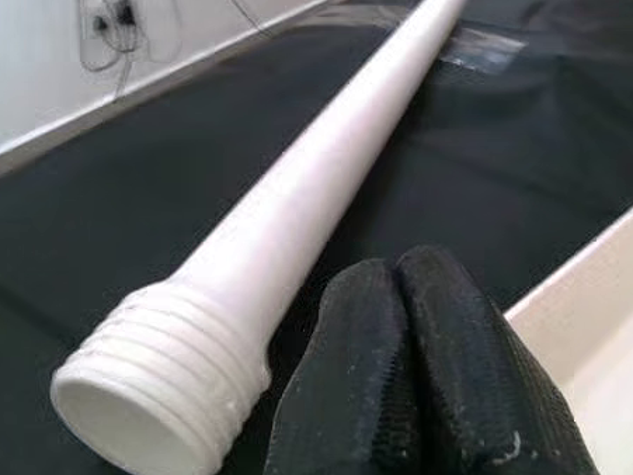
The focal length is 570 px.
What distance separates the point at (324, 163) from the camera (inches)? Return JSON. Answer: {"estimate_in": 8.6}
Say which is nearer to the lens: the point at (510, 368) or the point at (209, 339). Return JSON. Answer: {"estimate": "point at (510, 368)"}
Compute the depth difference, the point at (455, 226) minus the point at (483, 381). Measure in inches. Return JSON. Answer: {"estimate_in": 7.6}
